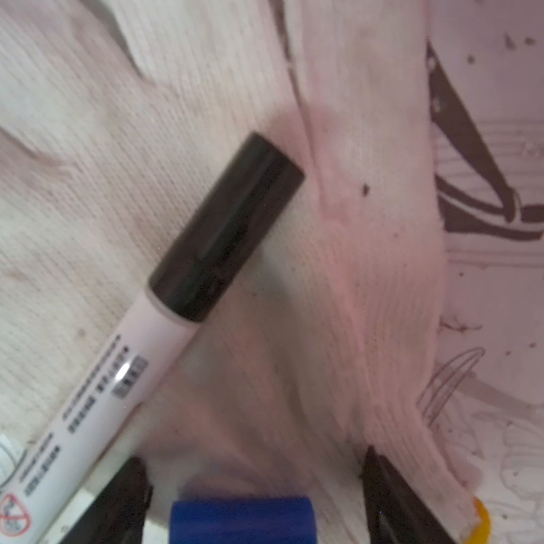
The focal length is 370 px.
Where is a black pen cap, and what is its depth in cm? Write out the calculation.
Position in the image: (248, 198)
Opposite edges: (169, 309), (280, 151)
Span in pixels = √((280 − 169)² + (309 − 151)²) = 193 px
True span ≈ 3.5 cm
Distance = focal length × true span ÷ span in pixels = 370 × 3.5 ÷ 193 = 6.7 cm
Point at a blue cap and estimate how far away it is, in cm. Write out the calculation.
Position in the image: (226, 533)
Opposite edges: (169, 538), (315, 532)
Span in pixels = √((315 − 169)² + (538 − 532)²) = 146 px
True span ≈ 3.5 cm
Distance = focal length × true span ÷ span in pixels = 370 × 3.5 ÷ 146 = 8.9 cm
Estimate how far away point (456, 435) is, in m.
0.11
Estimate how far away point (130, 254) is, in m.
0.08
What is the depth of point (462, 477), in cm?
11.0
